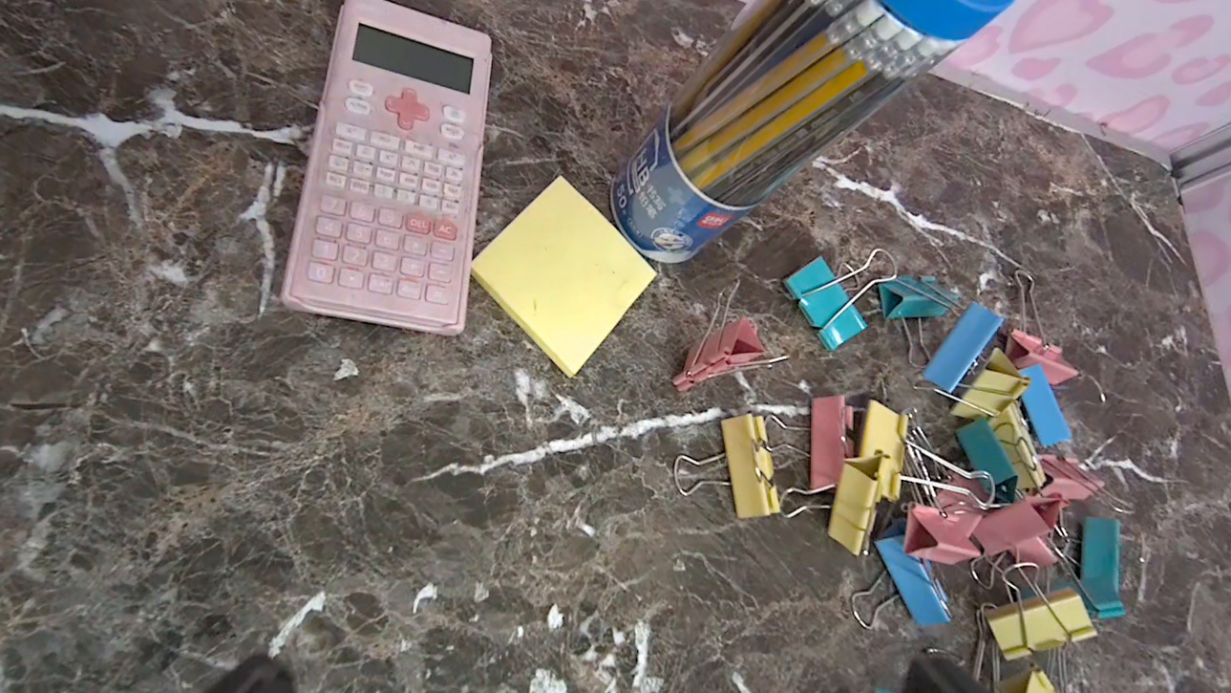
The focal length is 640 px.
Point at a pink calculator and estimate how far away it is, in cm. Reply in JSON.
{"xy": [397, 173], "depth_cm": 31.7}
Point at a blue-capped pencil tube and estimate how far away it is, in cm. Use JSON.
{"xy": [822, 53], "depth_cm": 23.3}
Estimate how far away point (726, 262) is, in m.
0.400
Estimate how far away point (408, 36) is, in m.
0.340
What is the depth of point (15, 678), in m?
0.228
